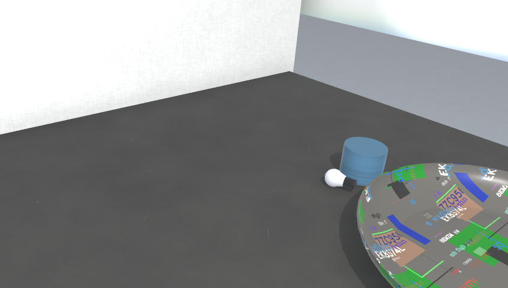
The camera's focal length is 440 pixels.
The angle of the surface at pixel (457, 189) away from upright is 59 deg.
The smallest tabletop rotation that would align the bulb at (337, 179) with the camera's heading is 61 deg.
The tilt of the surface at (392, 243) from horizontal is 21 deg.
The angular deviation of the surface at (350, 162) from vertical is 0 deg.
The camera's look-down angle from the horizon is 26 deg.
